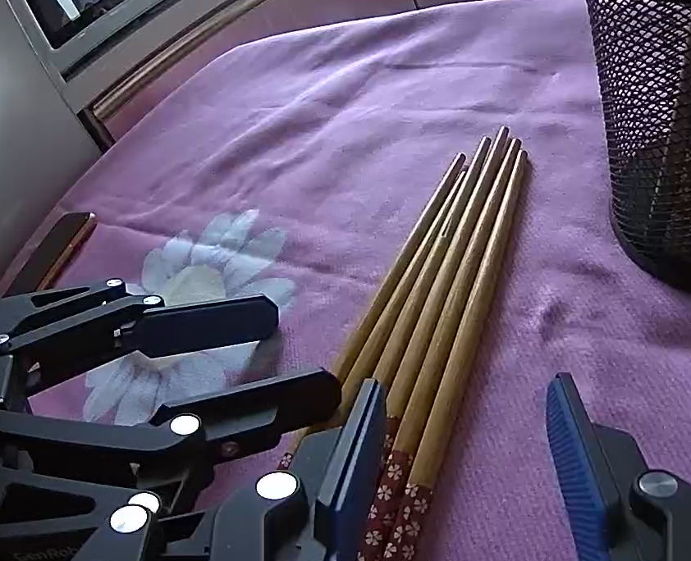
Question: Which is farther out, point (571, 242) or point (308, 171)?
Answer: point (308, 171)

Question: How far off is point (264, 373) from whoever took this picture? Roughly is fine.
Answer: 180 mm

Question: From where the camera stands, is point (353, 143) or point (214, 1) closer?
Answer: point (353, 143)

